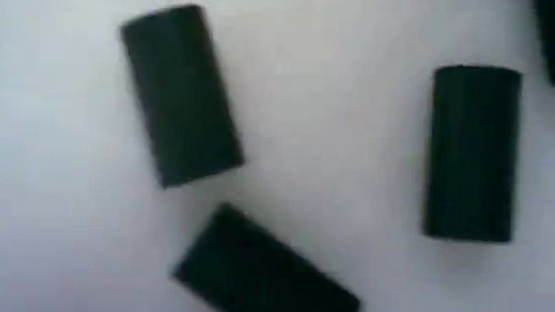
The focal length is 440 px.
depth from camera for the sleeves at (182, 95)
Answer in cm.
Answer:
approx. 19.6 centimeters
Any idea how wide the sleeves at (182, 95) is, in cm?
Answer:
approx. 3.9 centimeters
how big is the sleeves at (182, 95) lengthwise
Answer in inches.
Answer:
approx. 3.0 inches
